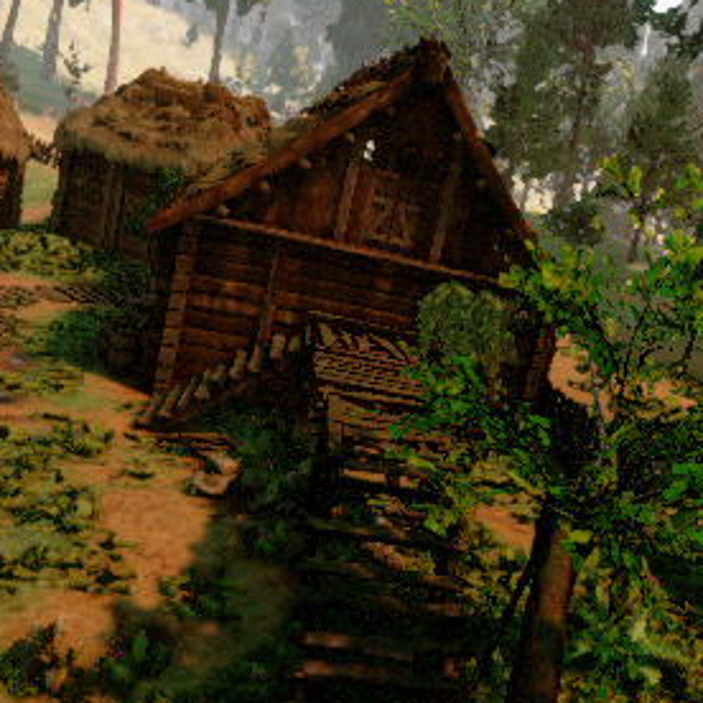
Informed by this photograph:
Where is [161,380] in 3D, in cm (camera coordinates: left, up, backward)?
(360, -59, -1716)

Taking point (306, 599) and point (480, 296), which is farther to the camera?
point (480, 296)

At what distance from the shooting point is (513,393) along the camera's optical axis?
18.2 meters

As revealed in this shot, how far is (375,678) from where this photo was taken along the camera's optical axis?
8020 millimetres

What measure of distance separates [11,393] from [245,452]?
4.75 metres

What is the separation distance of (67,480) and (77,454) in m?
0.85

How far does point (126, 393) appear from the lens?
17.0 metres

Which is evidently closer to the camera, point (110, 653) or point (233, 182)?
point (110, 653)

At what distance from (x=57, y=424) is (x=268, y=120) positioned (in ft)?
69.2

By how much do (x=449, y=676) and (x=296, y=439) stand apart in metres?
8.30

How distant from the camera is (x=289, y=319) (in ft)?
56.8

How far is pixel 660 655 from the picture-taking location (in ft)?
29.9

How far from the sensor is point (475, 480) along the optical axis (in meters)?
6.74

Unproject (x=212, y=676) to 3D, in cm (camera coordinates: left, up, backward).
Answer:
(134, -335, -878)

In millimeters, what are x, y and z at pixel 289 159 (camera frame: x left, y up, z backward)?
(1066, 3726, -16242)

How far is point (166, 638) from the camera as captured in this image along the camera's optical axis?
30.5 ft

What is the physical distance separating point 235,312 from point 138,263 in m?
13.7

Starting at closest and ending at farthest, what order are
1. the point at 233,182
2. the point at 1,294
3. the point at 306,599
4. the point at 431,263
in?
the point at 306,599 → the point at 233,182 → the point at 431,263 → the point at 1,294

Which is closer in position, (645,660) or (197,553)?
(645,660)

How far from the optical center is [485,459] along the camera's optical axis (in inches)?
655

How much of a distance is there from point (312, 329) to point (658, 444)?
8.90 metres

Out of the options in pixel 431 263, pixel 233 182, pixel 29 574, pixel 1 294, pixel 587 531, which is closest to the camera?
pixel 587 531

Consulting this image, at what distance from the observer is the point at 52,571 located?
10164 mm
